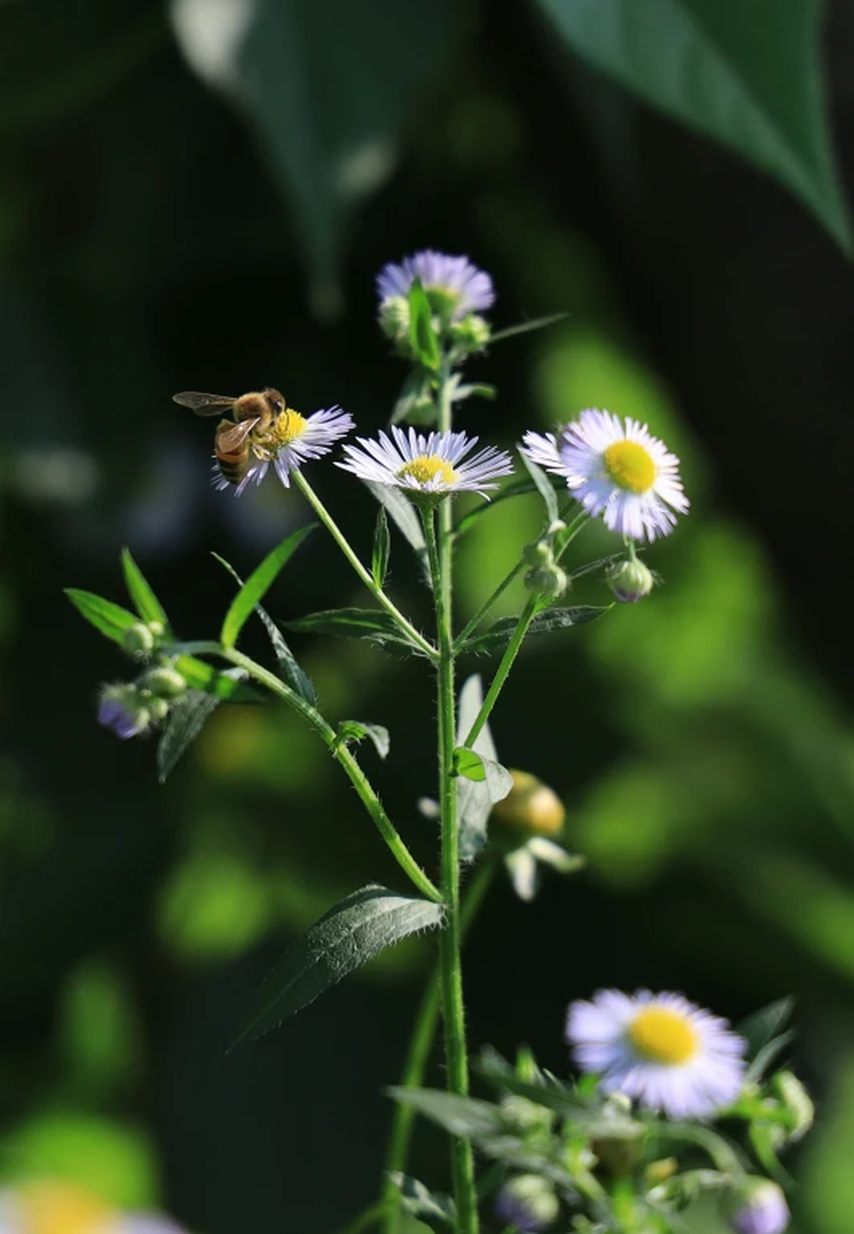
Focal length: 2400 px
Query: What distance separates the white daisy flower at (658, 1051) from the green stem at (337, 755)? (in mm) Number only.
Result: 52
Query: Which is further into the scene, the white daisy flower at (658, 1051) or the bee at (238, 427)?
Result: bee
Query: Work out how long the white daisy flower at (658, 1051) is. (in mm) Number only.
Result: 19
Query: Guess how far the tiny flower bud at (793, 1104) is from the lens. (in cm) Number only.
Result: 27.0
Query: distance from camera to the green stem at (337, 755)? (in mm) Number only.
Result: 276
